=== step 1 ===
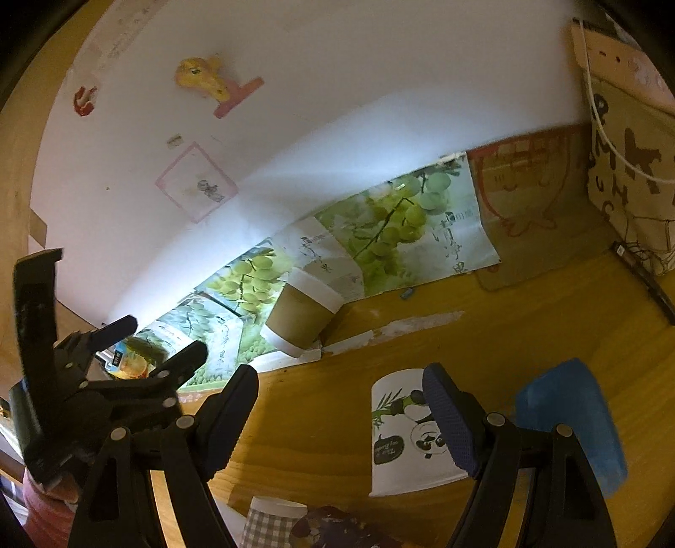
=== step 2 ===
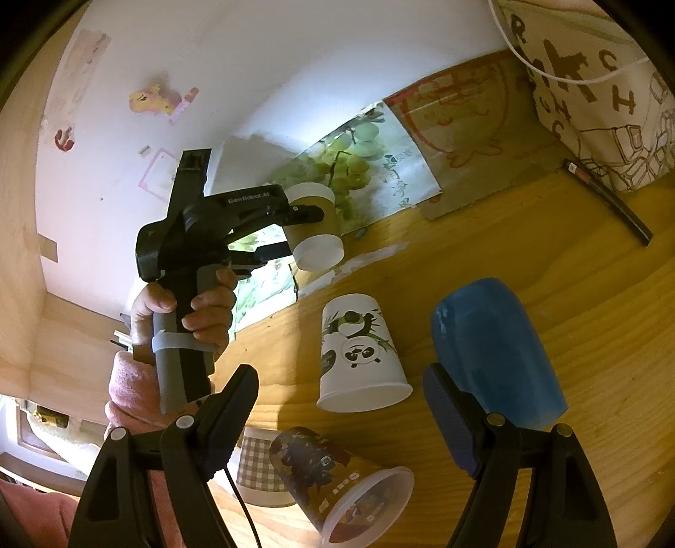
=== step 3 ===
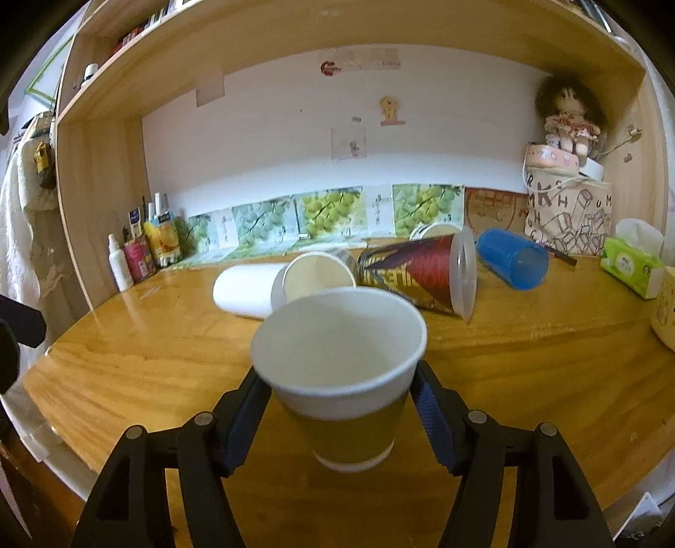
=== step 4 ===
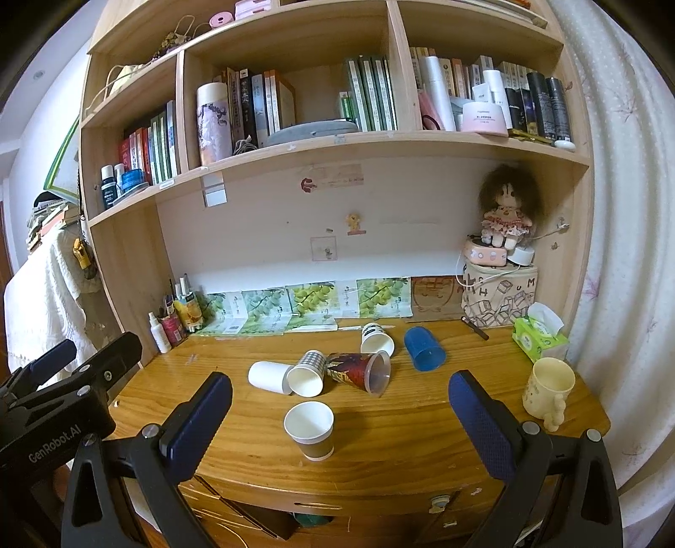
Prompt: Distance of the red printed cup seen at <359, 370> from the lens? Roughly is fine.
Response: I'd say 46 cm.

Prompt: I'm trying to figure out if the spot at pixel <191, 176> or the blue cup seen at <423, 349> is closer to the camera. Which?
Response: The spot at pixel <191, 176> is closer to the camera.

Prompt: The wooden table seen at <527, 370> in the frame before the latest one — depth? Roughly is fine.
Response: Estimated at 17 cm.

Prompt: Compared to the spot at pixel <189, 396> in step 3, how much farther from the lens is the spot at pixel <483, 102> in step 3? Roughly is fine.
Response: Estimated 20 cm.

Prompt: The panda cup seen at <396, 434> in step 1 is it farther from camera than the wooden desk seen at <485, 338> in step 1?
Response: no

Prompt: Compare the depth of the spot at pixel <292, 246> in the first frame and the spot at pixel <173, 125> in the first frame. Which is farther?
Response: Probably the spot at pixel <292, 246> in the first frame.

